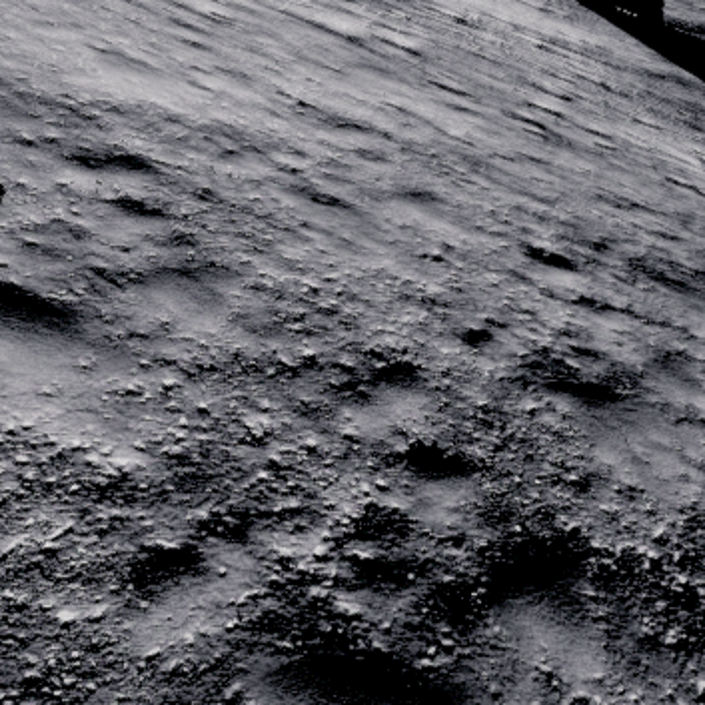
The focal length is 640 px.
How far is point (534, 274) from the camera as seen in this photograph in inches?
340

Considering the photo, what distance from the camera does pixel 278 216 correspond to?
7.74m

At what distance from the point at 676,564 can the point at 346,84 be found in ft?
33.2

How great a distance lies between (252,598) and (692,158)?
17073 millimetres

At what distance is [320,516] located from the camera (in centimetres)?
495

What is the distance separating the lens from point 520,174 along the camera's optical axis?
11.3 m

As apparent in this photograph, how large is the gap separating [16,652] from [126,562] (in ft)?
2.29

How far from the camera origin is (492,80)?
1595 cm

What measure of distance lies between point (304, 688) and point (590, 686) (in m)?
2.07

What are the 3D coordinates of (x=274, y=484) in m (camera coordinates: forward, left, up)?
(5.03, 0.56, -0.97)

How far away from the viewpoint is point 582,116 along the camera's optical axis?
52.5 feet

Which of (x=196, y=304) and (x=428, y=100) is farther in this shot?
(x=428, y=100)

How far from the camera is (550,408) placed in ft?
21.8

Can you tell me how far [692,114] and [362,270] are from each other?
2046cm

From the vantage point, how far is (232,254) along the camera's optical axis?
692cm

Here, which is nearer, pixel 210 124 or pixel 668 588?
pixel 668 588

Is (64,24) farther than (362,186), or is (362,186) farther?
(64,24)

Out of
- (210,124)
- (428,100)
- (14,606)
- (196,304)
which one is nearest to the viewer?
(14,606)

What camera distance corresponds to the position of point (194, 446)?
16.6 feet

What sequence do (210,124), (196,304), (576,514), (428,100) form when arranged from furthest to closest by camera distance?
(428,100) → (210,124) → (196,304) → (576,514)

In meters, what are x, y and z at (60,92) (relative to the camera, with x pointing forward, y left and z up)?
(8.26, 3.71, 3.36)

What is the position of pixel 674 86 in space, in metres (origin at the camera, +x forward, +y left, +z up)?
(25.29, -13.83, 11.43)

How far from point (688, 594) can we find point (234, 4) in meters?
14.2
